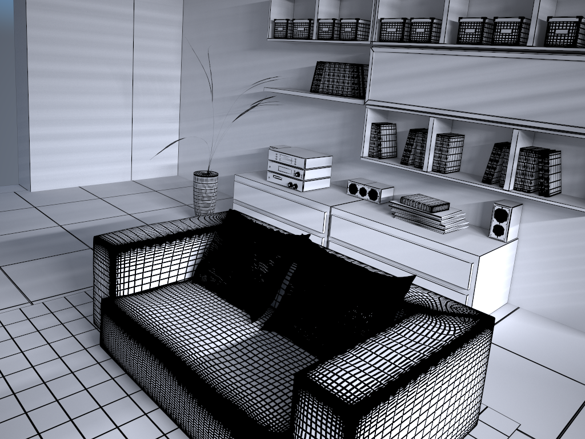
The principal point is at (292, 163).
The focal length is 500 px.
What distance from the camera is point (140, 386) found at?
207 cm

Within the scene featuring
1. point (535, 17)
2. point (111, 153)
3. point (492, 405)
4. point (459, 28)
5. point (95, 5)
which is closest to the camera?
point (492, 405)

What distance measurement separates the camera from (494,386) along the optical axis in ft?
7.95

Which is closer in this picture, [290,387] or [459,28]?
[290,387]

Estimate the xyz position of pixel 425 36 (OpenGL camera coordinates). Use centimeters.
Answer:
(87, 83, -330)

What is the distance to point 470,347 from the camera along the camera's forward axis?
1814 mm

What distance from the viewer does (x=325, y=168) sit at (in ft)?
13.5

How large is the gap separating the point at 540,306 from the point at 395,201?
3.66 feet

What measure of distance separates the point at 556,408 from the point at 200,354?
164 centimetres

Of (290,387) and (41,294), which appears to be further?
(41,294)

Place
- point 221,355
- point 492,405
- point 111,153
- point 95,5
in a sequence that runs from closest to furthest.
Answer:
point 221,355
point 492,405
point 95,5
point 111,153

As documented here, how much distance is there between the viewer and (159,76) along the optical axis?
5.73m

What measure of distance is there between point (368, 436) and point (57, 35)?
4.73m

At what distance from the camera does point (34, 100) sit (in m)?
4.85

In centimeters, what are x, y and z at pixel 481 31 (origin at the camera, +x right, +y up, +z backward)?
(114, 79, -303)

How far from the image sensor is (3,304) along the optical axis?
282 cm

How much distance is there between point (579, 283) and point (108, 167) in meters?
4.54

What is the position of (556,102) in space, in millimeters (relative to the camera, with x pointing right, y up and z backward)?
(1441, 336, -2752)

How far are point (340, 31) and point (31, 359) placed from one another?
288 cm

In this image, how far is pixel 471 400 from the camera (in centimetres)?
192

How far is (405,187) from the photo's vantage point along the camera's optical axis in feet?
12.6

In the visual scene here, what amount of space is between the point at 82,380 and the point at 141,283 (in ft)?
1.58

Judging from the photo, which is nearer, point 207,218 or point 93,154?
point 207,218
